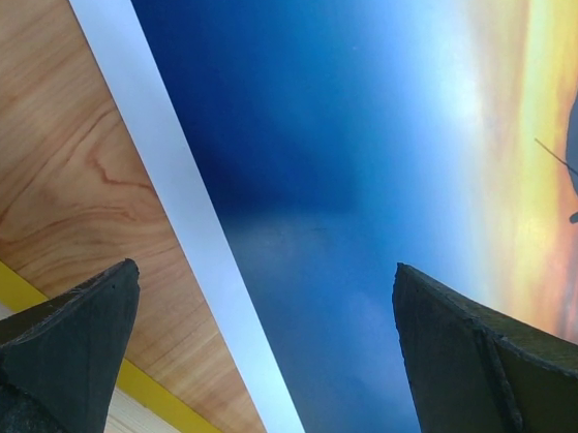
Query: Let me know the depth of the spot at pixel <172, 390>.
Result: about 7.2 inches
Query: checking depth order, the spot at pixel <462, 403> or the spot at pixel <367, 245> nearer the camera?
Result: the spot at pixel <462, 403>
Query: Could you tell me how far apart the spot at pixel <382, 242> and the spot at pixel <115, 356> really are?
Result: about 4.3 inches
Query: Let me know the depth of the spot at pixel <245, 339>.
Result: about 7.3 inches
